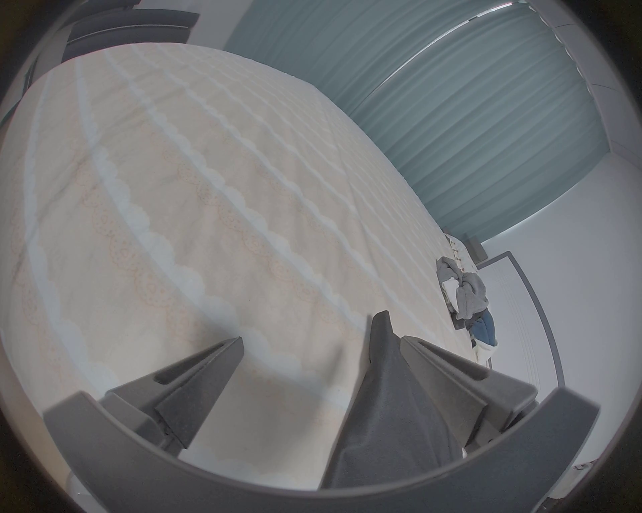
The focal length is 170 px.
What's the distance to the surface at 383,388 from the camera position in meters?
roughly 0.113 m
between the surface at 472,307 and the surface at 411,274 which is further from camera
the surface at 472,307
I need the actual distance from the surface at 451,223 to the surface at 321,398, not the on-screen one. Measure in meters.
roughly 1.848 m
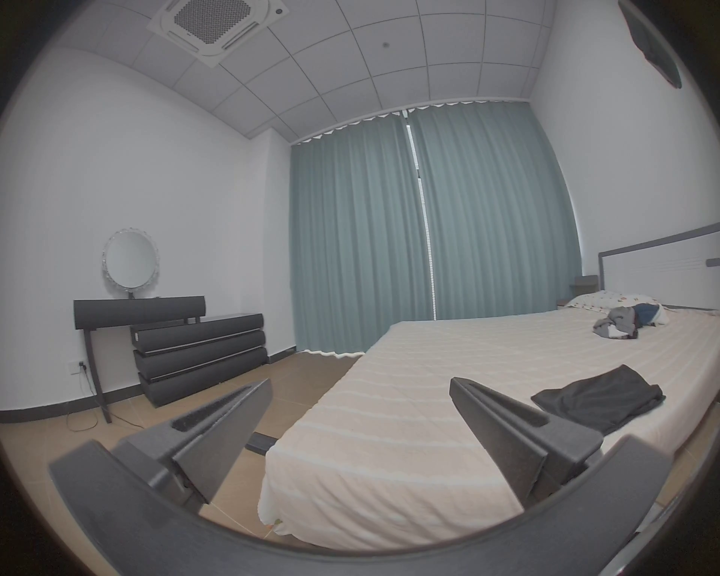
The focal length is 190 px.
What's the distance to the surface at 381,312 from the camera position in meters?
roughly 1.958 m
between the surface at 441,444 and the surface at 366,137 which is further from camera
the surface at 366,137
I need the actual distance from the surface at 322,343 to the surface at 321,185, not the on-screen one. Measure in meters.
roughly 1.902 m
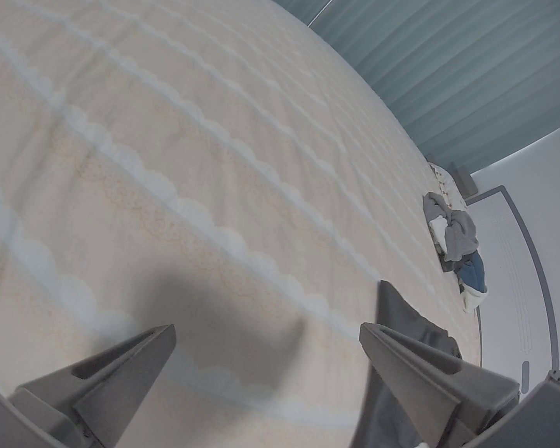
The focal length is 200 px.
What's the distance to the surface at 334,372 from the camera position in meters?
roughly 0.135 m
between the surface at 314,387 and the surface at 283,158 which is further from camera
the surface at 283,158
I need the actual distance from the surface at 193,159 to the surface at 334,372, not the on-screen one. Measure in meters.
roughly 0.195 m
